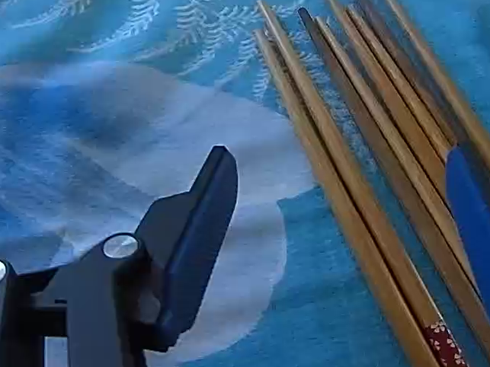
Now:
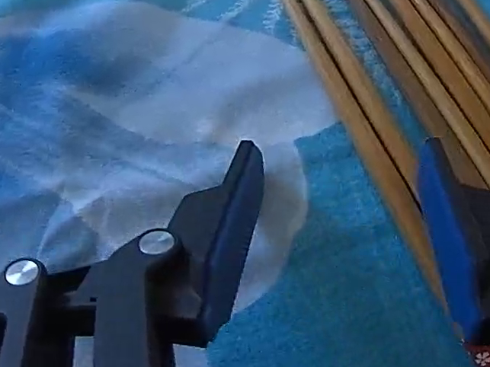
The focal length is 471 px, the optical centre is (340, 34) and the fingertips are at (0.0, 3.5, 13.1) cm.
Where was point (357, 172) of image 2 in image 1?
[332, 232]
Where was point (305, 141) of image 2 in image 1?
[286, 202]
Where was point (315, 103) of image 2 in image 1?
[297, 168]
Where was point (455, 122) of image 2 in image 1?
[424, 191]
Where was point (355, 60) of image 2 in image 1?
[335, 129]
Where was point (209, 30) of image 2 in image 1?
[203, 95]
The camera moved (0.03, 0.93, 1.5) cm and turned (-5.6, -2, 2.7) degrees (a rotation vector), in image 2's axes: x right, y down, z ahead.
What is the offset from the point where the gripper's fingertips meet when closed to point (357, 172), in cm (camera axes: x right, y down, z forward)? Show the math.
In image 1: (332, 232)
Lens distortion: too large to triangulate
Depth by eye ~ 13.1 cm
Right of the camera ~ 0.5 cm
Down from the camera ~ 4.0 cm
From the fingertips = (right, down, depth) - fingertips = (0.5, 4.0, 13.1) - (0.0, 3.5, 13.1) = (0.5, 0.5, 0.0) cm
If I closed now, would that point be between the fingertips? yes
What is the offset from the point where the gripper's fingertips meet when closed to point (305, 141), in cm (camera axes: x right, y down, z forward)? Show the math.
In image 1: (286, 202)
Lens distortion: too large to triangulate
Depth by eye ~ 13.4 cm
Right of the camera = (x - centre x) * depth / focal length = (305 - 340) * 13.4 / 471 = -1.0 cm
Down from the camera = (y - centre y) * depth / focal length = (141 - 34) * 13.4 / 471 = 3.0 cm
From the fingertips = (right, down, depth) - fingertips = (-1.0, 3.0, 13.4) - (0.0, 3.5, 13.1) = (-1.0, -0.5, 0.3) cm
If I closed now, would that point be between the fingertips? yes
